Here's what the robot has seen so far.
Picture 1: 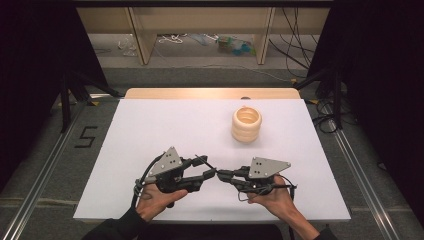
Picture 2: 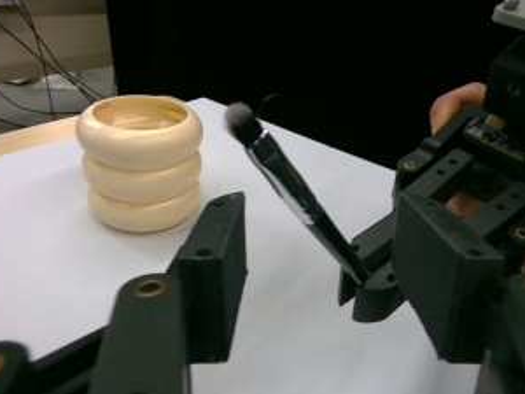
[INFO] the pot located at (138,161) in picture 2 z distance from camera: 31 centimetres.
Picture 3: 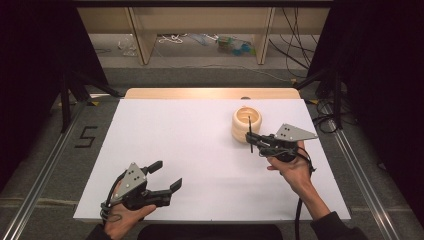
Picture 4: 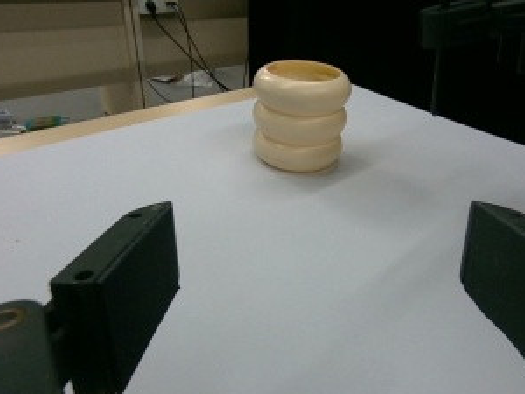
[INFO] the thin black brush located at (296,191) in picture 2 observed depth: 7 centimetres.
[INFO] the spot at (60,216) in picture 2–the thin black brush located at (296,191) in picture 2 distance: 35 centimetres.
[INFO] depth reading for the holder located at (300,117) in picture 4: 38 centimetres.
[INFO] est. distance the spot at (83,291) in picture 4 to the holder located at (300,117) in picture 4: 33 centimetres.
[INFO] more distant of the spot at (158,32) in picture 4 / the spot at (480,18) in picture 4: The spot at (158,32) in picture 4.
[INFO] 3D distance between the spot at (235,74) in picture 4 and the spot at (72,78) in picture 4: 75 centimetres.
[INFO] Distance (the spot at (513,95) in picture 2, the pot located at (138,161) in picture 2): 26 centimetres.
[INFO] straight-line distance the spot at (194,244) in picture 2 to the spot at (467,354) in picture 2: 6 centimetres.
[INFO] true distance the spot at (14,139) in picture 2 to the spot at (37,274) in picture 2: 29 centimetres.
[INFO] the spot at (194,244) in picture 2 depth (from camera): 8 centimetres.
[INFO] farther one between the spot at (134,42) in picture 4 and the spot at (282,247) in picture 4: The spot at (134,42) in picture 4.
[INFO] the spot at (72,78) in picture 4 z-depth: 154 centimetres.
